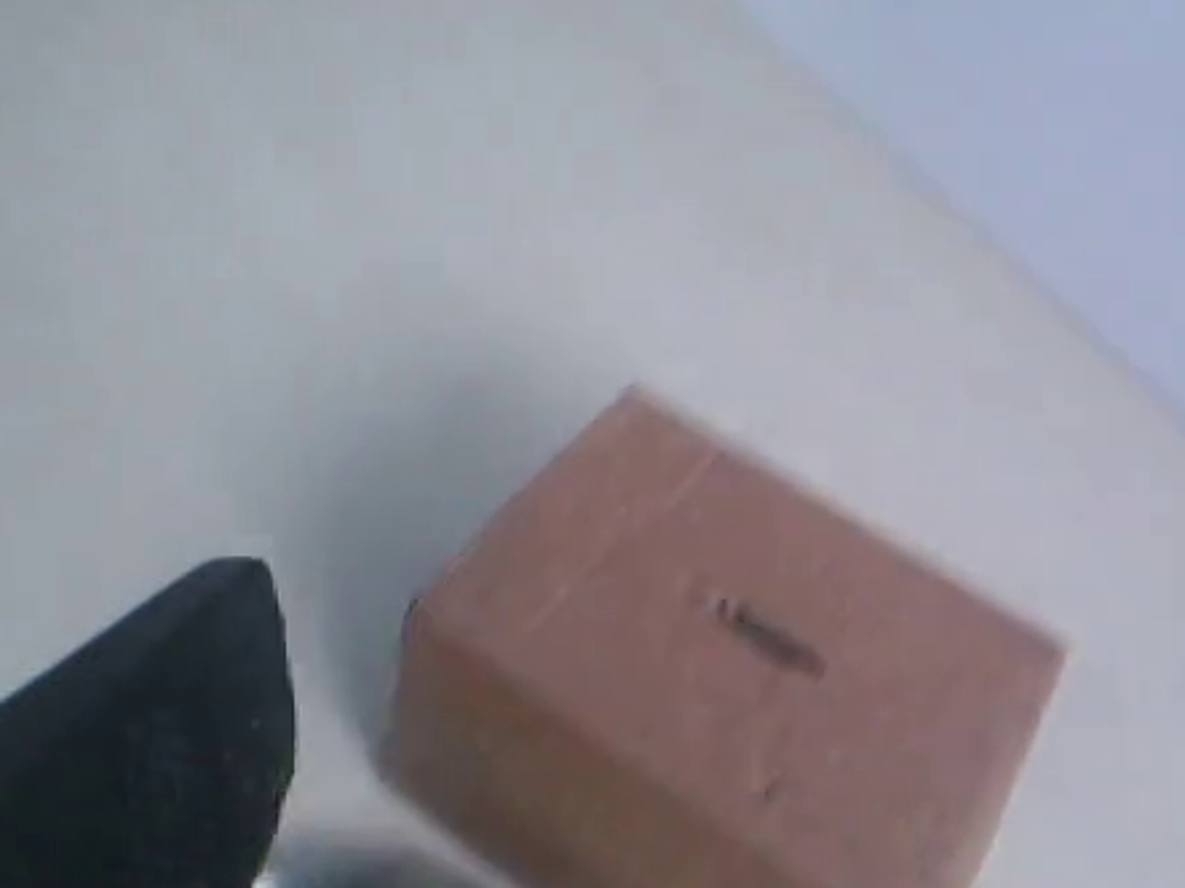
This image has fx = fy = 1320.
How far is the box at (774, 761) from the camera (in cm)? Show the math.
True span ~ 19.5 cm
Endpoints: (449, 568), (971, 878)
Span in pixels = sqrt((971 - 449)**2 + (878 - 568)**2) = 607 px
Distance from the camera = focal length * true span / span in pixels = 1320 * 19.5 / 607 = 42.4 cm
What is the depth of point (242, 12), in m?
0.859
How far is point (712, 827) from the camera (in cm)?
40.8
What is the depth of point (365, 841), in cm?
48.5
